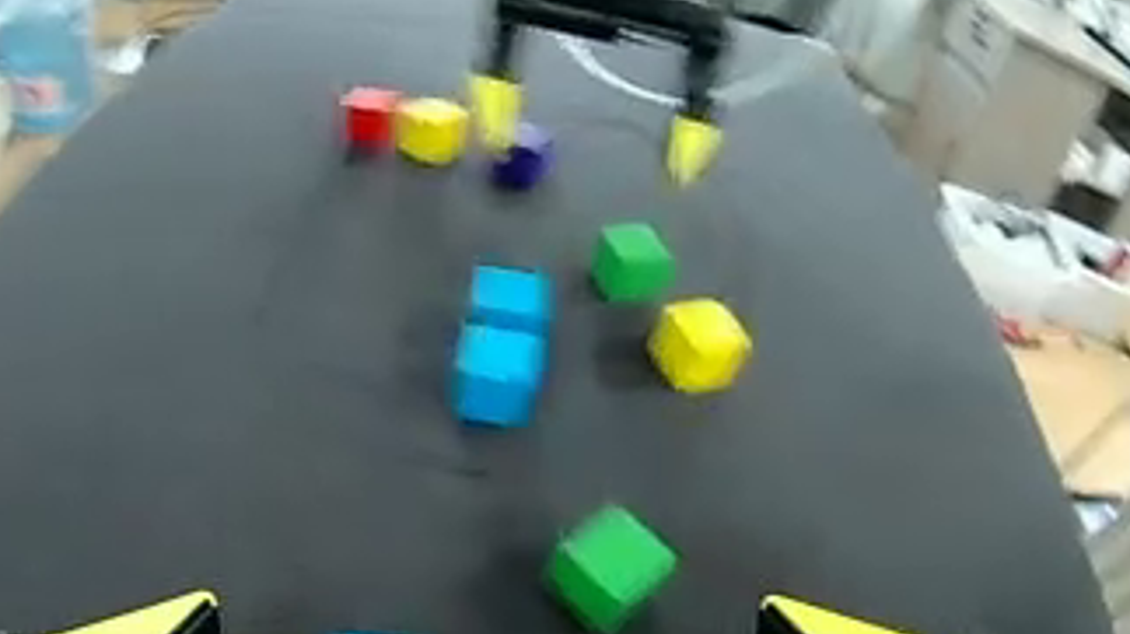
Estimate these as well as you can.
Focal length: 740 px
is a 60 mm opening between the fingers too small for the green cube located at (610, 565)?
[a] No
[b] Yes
a
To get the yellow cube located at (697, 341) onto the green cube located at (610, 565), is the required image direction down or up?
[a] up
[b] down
b
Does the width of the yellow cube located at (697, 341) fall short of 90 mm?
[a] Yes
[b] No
a
